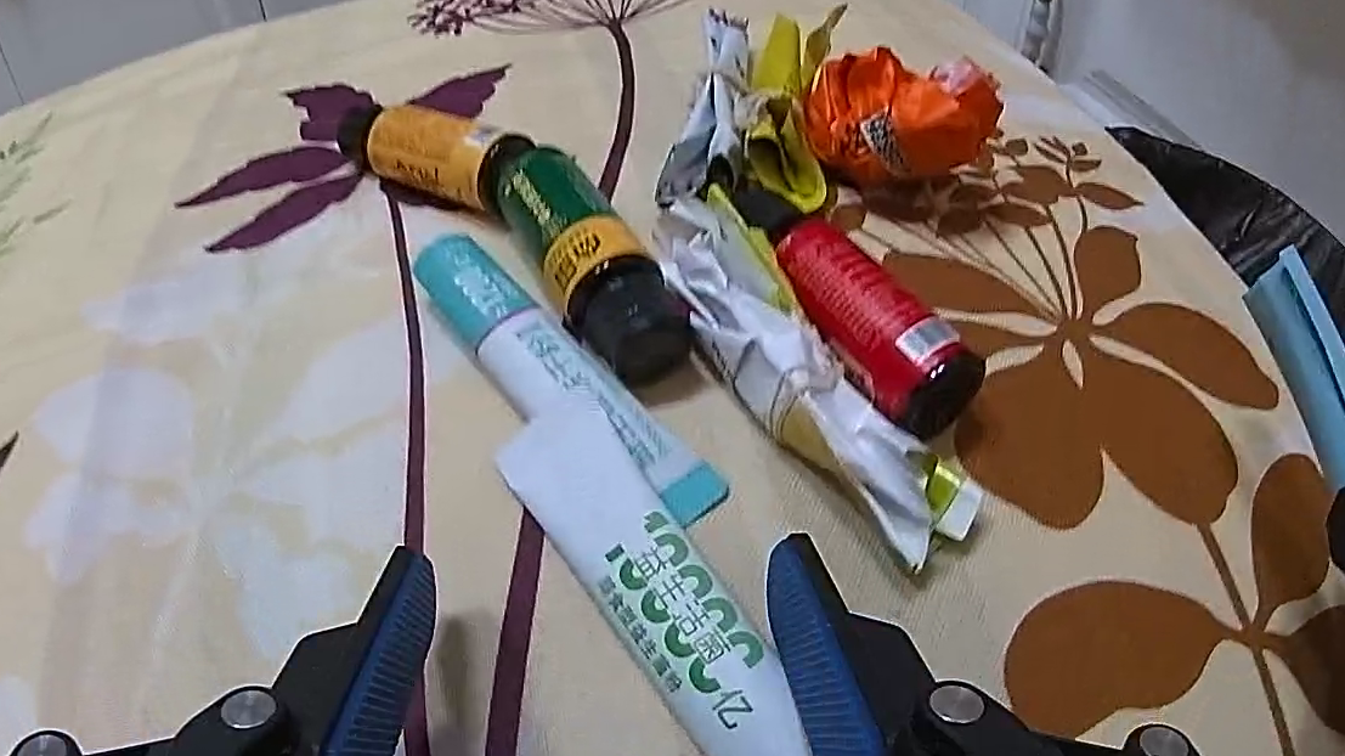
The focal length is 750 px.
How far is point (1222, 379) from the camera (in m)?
0.149
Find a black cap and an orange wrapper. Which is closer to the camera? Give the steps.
Black cap: pixel (633, 320), depth: about 15.3 cm
Orange wrapper: pixel (882, 122), depth: about 18.2 cm
Comparison: 15.3 < 18.2
Answer: black cap
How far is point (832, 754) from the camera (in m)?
0.081
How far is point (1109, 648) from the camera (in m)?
0.111
